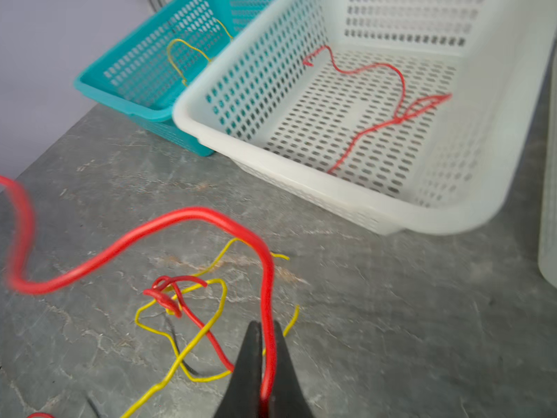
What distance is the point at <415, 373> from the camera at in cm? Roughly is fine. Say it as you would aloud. Nineteen centimetres
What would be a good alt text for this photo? Red and yellow cords lie on a dark grey surface and in white and teal plastic baskets.
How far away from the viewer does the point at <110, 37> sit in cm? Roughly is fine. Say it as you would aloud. Fifty-three centimetres
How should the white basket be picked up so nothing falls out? Keep it level, gripping the rim.
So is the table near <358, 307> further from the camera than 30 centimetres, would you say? No
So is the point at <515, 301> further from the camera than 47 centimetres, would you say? No
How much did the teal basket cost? The photo can't tell its price.
